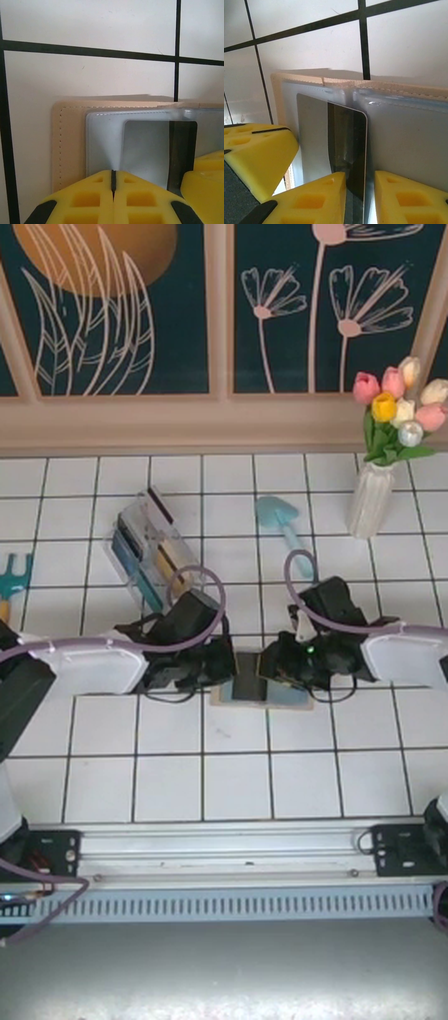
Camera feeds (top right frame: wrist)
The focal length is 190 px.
Prompt: If I wanted my jaws lined up with the striped credit card at pixel <347, 148>, how far would I slide sideways? I need it in m. Count right as positive.
Response: -0.007

Prompt: In the wrist camera image, does the gripper need to move up or down to point straight at the striped credit card at pixel <347, 148>?
Response: up

Prompt: How far in front of the tool tip does the striped credit card at pixel <347, 148> sit along the approach axis, ignoring sideways offset? I need it in m.
Response: 0.010

